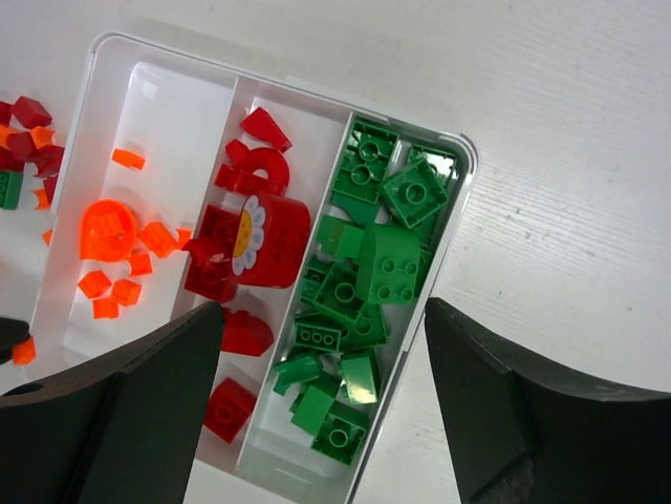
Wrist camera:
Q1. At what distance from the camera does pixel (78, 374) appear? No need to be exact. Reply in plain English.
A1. The depth at pixel (78, 374) is 0.08 m.

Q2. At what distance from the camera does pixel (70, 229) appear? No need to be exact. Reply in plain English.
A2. The depth at pixel (70, 229) is 0.31 m.

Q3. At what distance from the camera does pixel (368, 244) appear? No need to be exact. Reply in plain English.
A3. The depth at pixel (368, 244) is 0.25 m.

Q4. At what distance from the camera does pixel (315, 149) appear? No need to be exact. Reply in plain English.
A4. The depth at pixel (315, 149) is 0.30 m.

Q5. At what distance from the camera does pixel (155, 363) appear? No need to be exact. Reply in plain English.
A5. The depth at pixel (155, 363) is 0.10 m.

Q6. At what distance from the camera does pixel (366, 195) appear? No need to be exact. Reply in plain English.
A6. The depth at pixel (366, 195) is 0.27 m.

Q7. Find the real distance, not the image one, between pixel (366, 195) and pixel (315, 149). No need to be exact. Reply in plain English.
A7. The Euclidean distance from pixel (366, 195) to pixel (315, 149) measures 0.06 m.

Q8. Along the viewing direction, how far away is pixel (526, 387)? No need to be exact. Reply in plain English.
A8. Pixel (526, 387) appears at a camera distance of 0.07 m.

